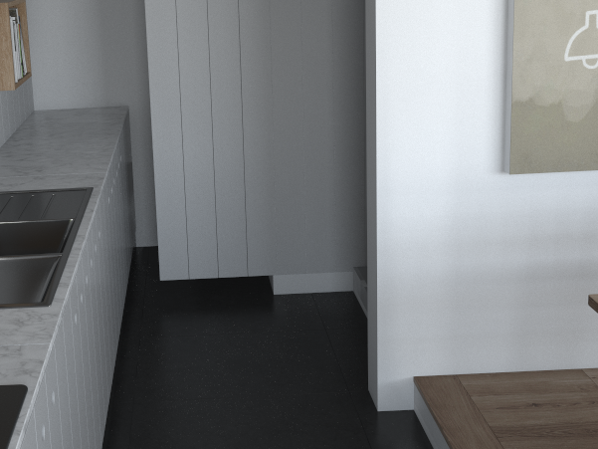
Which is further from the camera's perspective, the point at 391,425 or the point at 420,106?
the point at 391,425

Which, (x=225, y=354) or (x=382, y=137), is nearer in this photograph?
(x=382, y=137)

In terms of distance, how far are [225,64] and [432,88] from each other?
4.56 ft

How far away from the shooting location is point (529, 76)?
319 centimetres

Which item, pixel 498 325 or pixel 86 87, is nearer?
pixel 498 325

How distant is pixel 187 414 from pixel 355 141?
1672mm

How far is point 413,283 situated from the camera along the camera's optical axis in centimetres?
344

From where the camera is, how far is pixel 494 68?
10.6ft

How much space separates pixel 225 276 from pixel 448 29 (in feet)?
6.47

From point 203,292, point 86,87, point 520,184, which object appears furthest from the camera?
point 86,87

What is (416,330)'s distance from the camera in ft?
11.5

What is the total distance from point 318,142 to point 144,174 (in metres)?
1.32

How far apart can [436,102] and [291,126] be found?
1.31 m

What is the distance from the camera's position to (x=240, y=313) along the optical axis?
446 cm

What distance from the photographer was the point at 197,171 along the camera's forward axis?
444 cm

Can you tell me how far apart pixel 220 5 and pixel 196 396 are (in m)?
1.84

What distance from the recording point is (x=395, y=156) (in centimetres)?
328

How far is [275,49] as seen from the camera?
14.1ft

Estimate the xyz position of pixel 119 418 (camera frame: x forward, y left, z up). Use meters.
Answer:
(3.50, 0.70, -0.76)

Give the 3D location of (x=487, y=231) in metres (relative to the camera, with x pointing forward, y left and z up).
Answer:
(3.41, -0.69, -0.02)

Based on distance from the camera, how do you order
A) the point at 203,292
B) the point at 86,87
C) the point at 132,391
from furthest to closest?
1. the point at 86,87
2. the point at 203,292
3. the point at 132,391

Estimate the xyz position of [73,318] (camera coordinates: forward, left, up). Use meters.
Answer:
(2.46, 0.63, -0.27)

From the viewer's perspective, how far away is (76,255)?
2.65 meters
